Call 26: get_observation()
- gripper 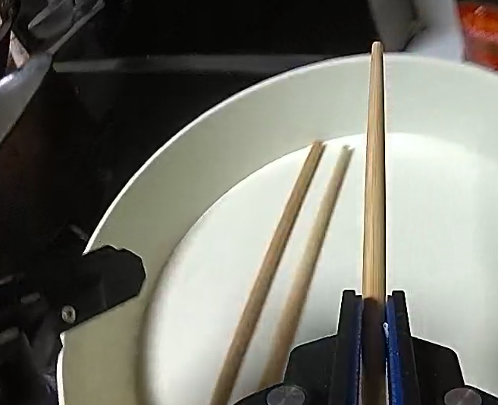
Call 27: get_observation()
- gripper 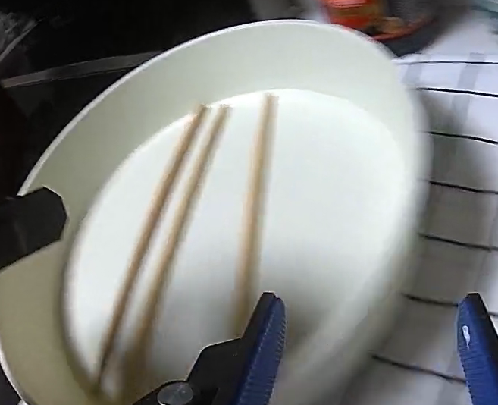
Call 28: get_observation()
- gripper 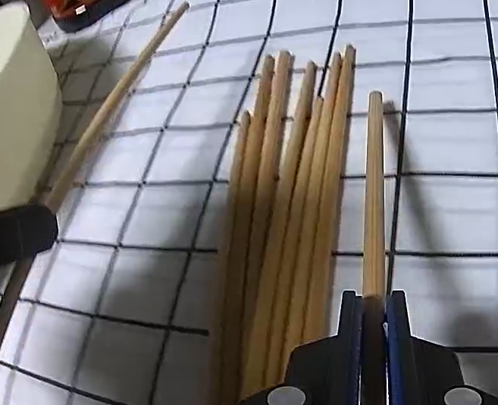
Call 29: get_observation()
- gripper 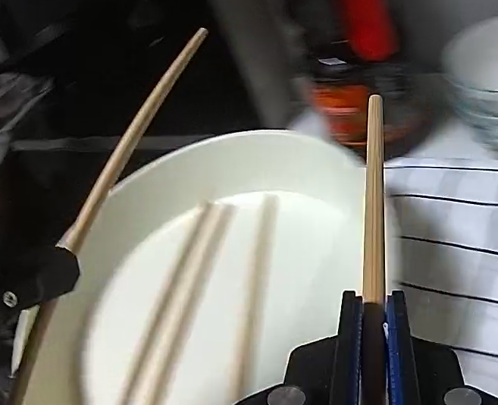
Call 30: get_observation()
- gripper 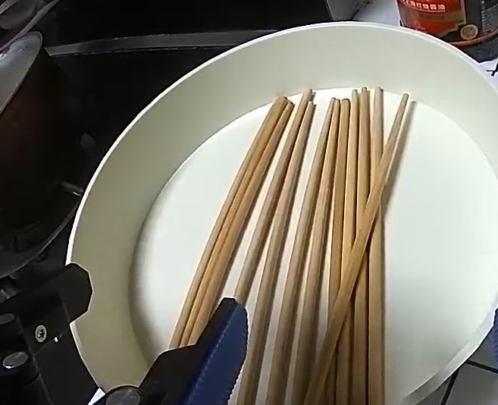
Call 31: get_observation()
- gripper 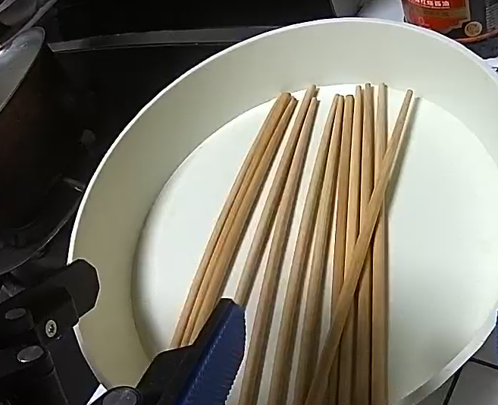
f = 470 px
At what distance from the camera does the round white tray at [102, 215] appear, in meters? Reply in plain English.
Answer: The distance from the camera to the round white tray at [102, 215] comes out to 0.331 meters.
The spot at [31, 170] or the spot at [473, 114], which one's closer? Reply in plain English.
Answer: Weighing the spot at [473, 114] against the spot at [31, 170] for camera distance, the nearer is the spot at [473, 114].
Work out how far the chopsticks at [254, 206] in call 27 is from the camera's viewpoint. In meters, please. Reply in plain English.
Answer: The camera is separated from the chopsticks at [254, 206] in call 27 by 0.298 meters.
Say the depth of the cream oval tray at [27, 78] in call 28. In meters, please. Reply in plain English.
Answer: Looking through the camera, the cream oval tray at [27, 78] in call 28 is about 0.279 meters away.
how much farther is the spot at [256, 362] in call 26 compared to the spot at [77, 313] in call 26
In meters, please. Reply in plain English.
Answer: The spot at [256, 362] in call 26 is farther from the camera than the spot at [77, 313] in call 26 by 0.098 meters.
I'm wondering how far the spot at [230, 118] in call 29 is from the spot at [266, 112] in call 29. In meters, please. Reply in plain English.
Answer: The segment joining the spot at [266, 112] in call 29 and the spot at [230, 118] in call 29 has a length of 0.047 meters.
